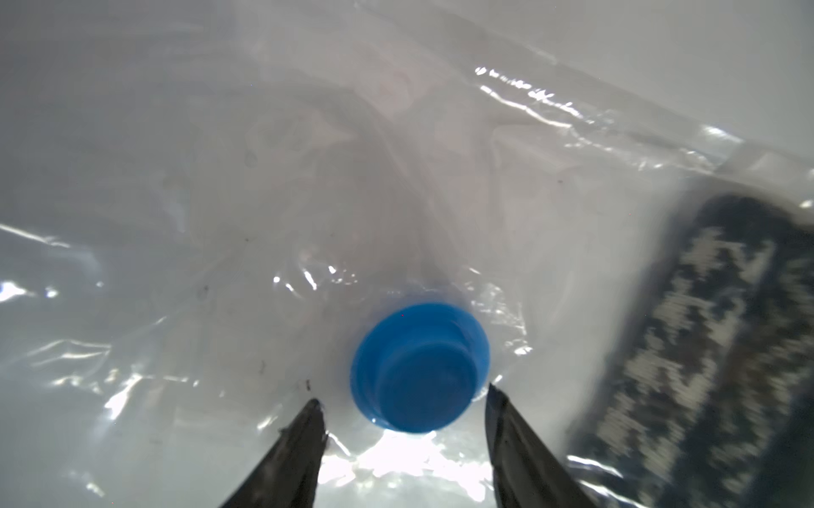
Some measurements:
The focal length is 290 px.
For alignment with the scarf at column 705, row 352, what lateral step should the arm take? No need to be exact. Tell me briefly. 11 cm to the right to line up with the scarf at column 705, row 352.
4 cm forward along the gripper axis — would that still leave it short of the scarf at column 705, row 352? no
